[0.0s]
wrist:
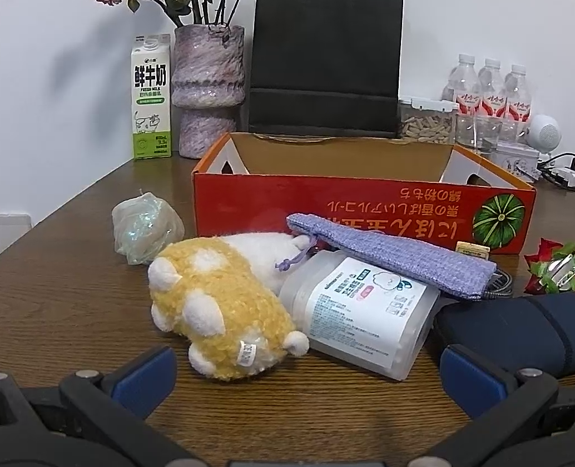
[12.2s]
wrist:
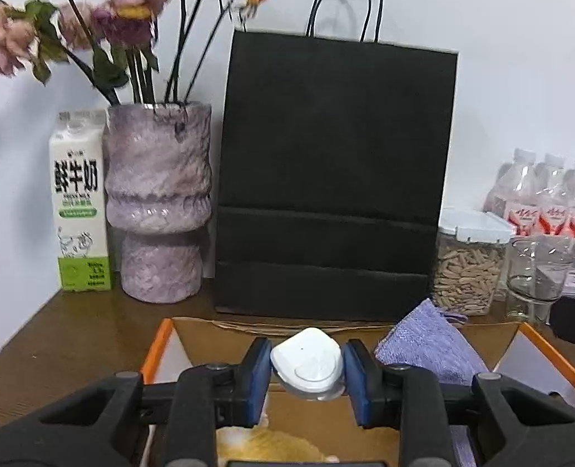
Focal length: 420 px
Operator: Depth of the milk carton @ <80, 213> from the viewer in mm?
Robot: about 481mm
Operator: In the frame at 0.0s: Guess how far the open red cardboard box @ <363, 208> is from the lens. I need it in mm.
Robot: about 363mm
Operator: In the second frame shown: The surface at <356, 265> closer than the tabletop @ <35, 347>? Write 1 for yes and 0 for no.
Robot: 0
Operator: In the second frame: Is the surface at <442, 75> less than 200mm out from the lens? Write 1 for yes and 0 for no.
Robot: 0
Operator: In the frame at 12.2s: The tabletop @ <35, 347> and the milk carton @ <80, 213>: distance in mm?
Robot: about 179mm
